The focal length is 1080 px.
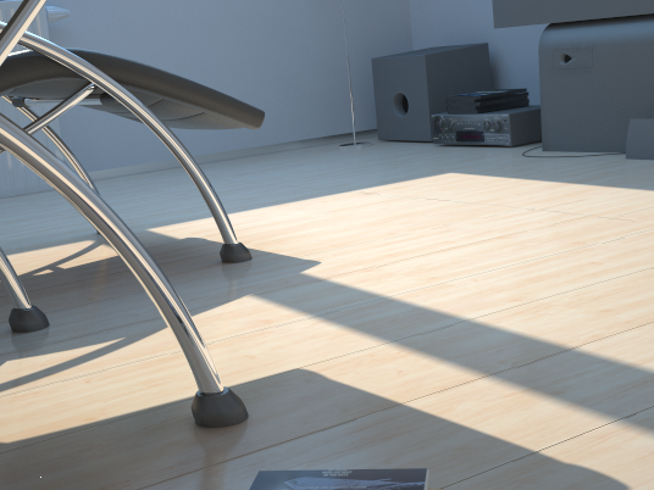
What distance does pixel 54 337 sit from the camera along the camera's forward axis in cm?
203

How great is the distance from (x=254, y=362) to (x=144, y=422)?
283 mm

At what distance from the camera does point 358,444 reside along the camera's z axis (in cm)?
137

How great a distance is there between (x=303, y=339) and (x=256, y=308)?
267mm

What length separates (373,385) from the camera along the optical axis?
159 centimetres

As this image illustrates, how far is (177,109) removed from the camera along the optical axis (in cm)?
268

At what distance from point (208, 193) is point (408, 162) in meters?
1.89

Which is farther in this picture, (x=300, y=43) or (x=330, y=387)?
(x=300, y=43)

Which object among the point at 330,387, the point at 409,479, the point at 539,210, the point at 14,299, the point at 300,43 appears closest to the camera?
the point at 409,479

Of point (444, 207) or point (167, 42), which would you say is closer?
point (444, 207)

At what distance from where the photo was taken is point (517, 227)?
2.72 metres

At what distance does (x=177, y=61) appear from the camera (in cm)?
490

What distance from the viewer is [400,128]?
515 cm

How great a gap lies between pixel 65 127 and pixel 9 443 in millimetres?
3321

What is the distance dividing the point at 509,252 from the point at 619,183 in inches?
39.3

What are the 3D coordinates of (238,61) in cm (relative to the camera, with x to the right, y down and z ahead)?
(-42, -87, 508)

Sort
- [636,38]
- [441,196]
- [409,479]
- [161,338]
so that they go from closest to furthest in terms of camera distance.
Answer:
[409,479]
[161,338]
[441,196]
[636,38]

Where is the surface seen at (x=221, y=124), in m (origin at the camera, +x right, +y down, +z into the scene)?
(-0.27, -0.31, 2.79)

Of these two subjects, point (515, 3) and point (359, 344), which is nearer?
point (359, 344)

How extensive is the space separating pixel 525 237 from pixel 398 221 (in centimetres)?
47

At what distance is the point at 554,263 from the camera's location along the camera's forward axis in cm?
228

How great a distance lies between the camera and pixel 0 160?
171 inches

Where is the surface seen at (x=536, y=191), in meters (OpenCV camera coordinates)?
(0.62, -0.16, 3.26)
